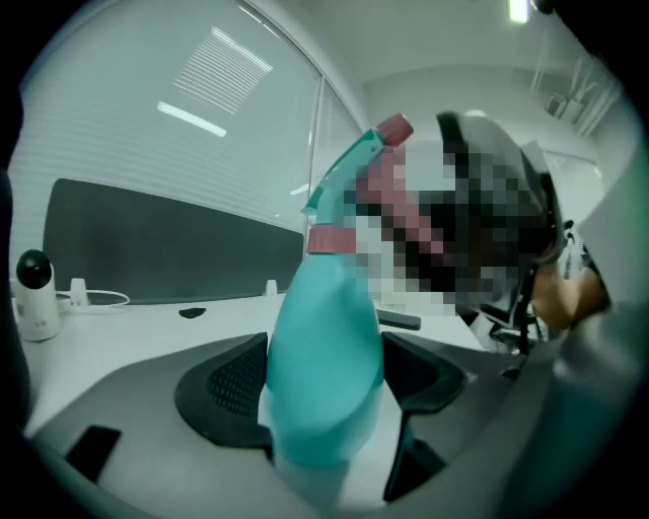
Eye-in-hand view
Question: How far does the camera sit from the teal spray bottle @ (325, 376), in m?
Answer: Approximately 0.056 m.

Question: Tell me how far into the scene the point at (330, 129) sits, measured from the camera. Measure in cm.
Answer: About 91.5 cm.

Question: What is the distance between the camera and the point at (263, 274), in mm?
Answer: About 507 mm from the camera.

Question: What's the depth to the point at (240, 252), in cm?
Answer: Its depth is about 43.7 cm.

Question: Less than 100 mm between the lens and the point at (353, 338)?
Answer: yes

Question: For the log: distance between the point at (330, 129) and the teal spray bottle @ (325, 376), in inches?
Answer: Around 52.0 in.

